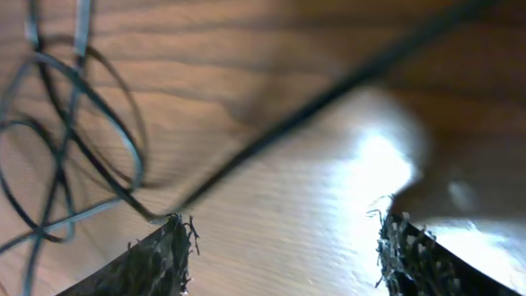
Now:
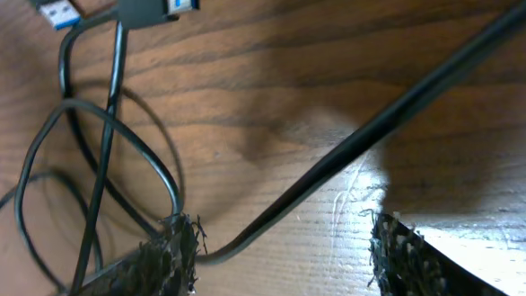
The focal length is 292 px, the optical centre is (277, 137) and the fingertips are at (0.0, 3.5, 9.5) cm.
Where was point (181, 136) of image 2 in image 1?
[147, 102]
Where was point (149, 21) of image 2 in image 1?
out of view
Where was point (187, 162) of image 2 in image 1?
[152, 127]
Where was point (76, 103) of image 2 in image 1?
[45, 58]
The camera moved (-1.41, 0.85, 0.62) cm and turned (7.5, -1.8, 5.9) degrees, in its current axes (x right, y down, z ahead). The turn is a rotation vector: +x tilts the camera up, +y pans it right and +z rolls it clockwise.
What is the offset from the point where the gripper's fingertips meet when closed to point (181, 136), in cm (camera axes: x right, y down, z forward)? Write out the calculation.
Same point in image 1: (147, 102)
Lens distortion: small
Without the rotation = (147, 102) rotated by (-7.5, 1.8, -5.9) degrees = (157, 153)
Parallax in x = 157 − 181 = -24 px
Pixels from centre = 157 − 277 = -120 px
Depth = (focal length × move right − pixels from centre × move ahead) ÷ parallax = (292 × (-1.41) − (-120) × 0.62) ÷ (-24) = (-411.72 − (-74.4)) ÷ (-24) = -337.32 ÷ (-24) = 14.1 cm
Right of the camera = (x − centre x) × depth ÷ focal length = (181 − 277) × 14.1 ÷ 292 = -4.6 cm
Down from the camera = (y − centre y) × depth ÷ focal length = (136 − 137) × 14.1 ÷ 292 = 0.0 cm
Offset = (right, down, depth) − fingertips = (-4.6, 0.0, 14.1) − (0.0, 3.5, 9.5) = (-4.6, -3.5, 4.6) cm
Between the fingers? no
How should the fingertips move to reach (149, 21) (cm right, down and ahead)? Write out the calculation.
Same point in image 1: out of view, so can't triangulate
Depth by eye ≈ 10.9 cm
Right of the camera = (x − centre x) × depth ÷ focal length = (149 − 277) × 10.9 ÷ 292 = -4.8 cm
Down from the camera = (y − centre y) × depth ÷ focal length = (21 − 137) × 10.9 ÷ 292 = -4.3 cm
Offset = (right, down, depth) − fingertips = (-4.8, -4.3, 10.9) − (0.0, 3.5, 9.5) = (-4.8, -7.8, 1.4) cm
Between the fingers? no
